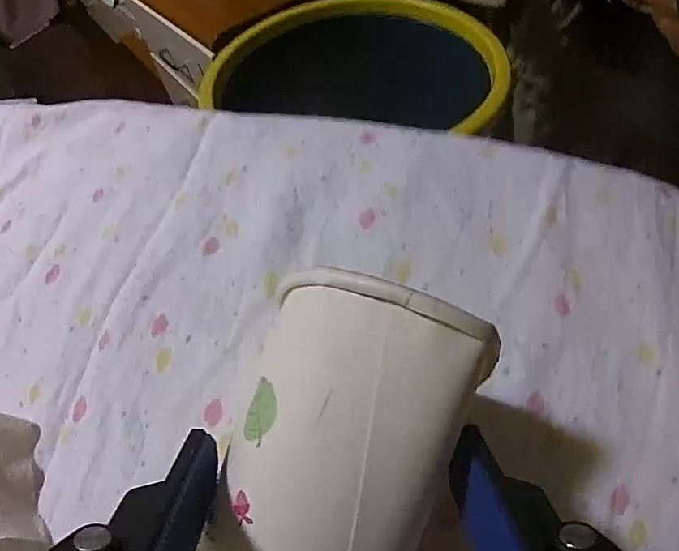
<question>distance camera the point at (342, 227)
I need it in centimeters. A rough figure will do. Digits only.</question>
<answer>21</answer>
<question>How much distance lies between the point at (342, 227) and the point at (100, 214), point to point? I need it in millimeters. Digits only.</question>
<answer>131</answer>
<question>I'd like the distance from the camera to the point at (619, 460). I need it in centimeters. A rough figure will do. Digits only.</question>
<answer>15</answer>
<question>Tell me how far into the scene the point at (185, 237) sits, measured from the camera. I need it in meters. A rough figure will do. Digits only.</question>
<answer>0.22</answer>
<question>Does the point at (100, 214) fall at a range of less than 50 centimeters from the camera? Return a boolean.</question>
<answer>True</answer>
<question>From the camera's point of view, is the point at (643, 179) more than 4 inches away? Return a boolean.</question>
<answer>True</answer>
